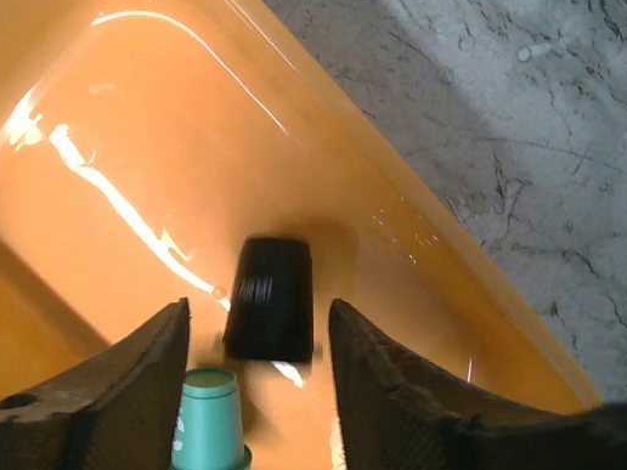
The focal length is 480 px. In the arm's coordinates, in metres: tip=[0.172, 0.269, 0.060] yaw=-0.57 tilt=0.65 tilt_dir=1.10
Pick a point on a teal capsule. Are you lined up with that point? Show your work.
Teal capsule: pixel (205, 430)
Spot straight below the gripper: (254, 295)
Error right in the picture ≈ -0.020 m
Error up in the picture ≈ -0.056 m
Picture right, in the arm's axes = (cos(yaw), sin(yaw)) = (cos(-0.57), sin(-0.57)) = (0.842, -0.540)
Picture up, in the arm's axes = (-sin(yaw), cos(yaw)) = (0.540, 0.842)
Move = error right * picture right + error up * picture up = -0.020 * (0.842, -0.540) + (-0.056) * (0.540, 0.842) = (-0.047, -0.036) m
Goal = tip + move = (0.172, 0.269) + (-0.047, -0.036) = (0.125, 0.233) m
Distance to move = sqrt((-0.047)^2 + (-0.036)^2) = 0.059 m
Lined up (within 0.02 m)? 0.059 >= 0.02, so no
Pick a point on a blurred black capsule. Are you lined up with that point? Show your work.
Blurred black capsule: pixel (270, 298)
Spot straight below the gripper: (254, 295)
Error right in the picture ≈ 0.006 m
Error up in the picture ≈ -0.001 m
Picture right, in the arm's axes = (cos(yaw), sin(yaw)) = (cos(-0.57), sin(-0.57)) = (0.842, -0.540)
Picture up, in the arm's axes = (-sin(yaw), cos(yaw)) = (0.540, 0.842)
Move = error right * picture right + error up * picture up = 0.006 * (0.842, -0.540) + (-0.001) * (0.540, 0.842) = (0.005, -0.004) m
Goal = tip + move = (0.172, 0.269) + (0.005, -0.004) = (0.177, 0.265) m
Distance to move = sqrt(0.005^2 + (-0.004)^2) = 0.006 m
Lined up (within 0.02 m)? 0.006 < 0.02, so yes
